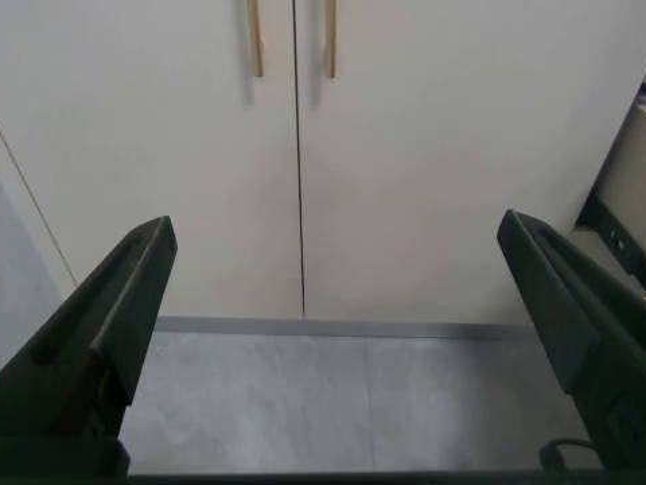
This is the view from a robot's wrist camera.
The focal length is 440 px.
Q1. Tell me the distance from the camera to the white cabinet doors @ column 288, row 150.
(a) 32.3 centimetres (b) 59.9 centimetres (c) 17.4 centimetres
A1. b

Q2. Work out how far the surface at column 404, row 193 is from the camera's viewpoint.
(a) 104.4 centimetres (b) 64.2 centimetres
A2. b

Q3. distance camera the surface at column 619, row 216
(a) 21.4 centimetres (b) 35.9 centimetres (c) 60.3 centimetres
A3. c

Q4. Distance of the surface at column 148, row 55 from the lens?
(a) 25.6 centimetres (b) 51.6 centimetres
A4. b

